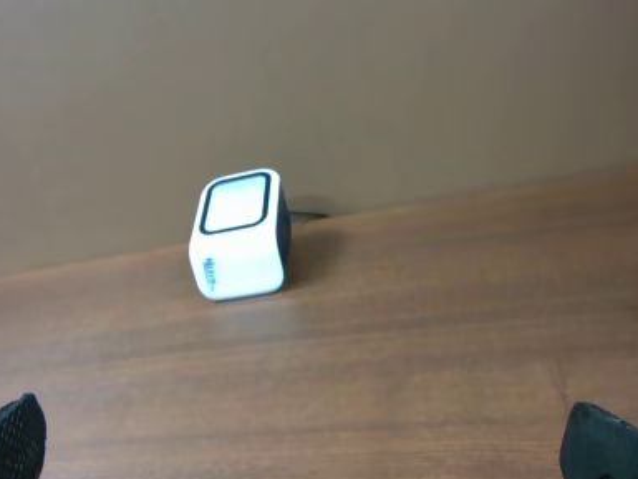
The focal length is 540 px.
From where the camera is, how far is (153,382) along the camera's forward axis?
1.445 ft

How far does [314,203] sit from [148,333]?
24.4 cm

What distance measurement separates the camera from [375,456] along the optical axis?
32.3 centimetres

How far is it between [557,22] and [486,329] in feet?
1.041

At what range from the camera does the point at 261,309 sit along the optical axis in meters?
0.504

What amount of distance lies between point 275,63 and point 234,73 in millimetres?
47

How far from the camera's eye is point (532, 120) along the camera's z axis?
0.568 meters

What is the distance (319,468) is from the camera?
0.325 metres

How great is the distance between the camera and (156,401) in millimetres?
417

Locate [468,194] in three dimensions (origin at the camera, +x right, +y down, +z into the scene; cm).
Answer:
(16.8, -5.1, 61.3)

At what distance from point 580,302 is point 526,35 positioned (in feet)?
0.905

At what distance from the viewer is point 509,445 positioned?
1.014 feet

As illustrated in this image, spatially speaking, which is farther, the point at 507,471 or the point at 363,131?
the point at 363,131

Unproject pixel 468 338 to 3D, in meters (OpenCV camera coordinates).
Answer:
(0.109, 0.073, 0.398)

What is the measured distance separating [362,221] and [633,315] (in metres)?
0.303

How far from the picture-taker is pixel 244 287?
0.520 metres

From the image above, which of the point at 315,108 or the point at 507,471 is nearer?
the point at 507,471

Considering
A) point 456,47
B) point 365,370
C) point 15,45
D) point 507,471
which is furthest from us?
point 15,45

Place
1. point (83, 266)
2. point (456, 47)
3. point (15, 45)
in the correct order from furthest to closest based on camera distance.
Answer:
point (83, 266)
point (15, 45)
point (456, 47)

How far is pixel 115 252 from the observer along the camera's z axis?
27.77 inches

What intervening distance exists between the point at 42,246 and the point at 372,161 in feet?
1.498

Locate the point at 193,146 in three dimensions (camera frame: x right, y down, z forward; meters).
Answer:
(-0.147, -0.108, 0.621)
